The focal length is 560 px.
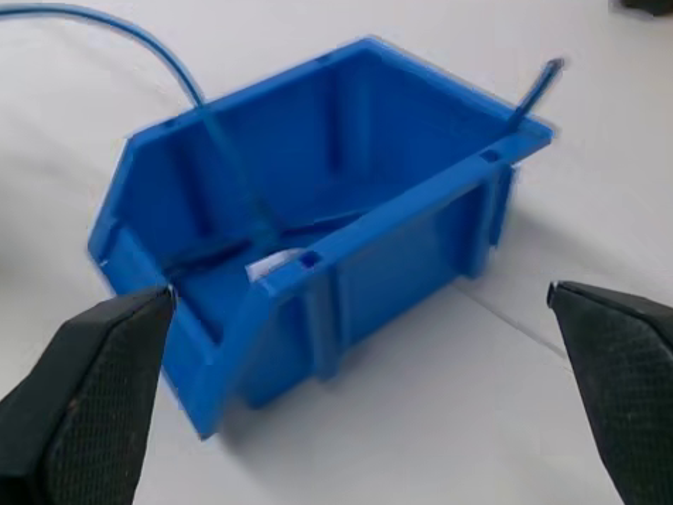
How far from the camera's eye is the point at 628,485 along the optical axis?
3.19 inches

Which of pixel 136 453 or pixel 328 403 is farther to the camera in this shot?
pixel 328 403

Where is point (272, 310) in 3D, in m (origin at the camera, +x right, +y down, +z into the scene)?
(-0.021, 0.019, 0.184)

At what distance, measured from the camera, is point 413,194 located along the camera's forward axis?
0.210 metres

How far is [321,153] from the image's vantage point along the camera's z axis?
1.036 ft

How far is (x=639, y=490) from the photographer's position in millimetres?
78

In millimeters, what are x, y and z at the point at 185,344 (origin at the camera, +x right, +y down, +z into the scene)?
(-58, 36, 213)

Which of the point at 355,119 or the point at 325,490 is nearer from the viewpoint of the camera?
the point at 325,490

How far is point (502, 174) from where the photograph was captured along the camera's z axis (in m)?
0.230

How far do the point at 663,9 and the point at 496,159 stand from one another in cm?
36.4

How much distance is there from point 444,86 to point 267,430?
0.573ft

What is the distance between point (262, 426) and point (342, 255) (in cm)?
9.1

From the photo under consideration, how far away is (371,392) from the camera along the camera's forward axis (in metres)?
0.244

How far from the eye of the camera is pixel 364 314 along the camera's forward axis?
0.246 metres

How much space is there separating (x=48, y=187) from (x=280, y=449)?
24.8 centimetres

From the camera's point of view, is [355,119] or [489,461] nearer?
[489,461]

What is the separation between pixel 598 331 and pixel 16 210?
35.7 centimetres

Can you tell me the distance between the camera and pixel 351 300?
0.230 meters

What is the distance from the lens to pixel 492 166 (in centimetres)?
21.6

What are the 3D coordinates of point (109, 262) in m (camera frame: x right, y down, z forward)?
(-0.103, 0.005, 0.249)

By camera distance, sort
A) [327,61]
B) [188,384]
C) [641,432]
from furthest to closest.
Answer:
[327,61], [188,384], [641,432]

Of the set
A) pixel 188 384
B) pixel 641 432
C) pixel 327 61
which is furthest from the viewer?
pixel 327 61

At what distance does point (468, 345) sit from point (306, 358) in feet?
0.248
